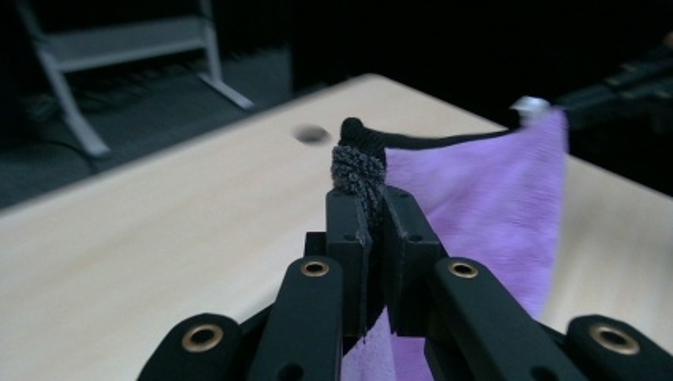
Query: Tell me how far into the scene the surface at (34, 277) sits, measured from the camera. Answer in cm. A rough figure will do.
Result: 29 cm.
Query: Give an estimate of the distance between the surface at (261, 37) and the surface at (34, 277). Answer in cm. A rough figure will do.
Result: 275 cm.
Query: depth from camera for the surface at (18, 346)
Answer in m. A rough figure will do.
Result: 0.25 m.
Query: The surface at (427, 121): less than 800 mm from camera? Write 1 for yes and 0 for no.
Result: 1
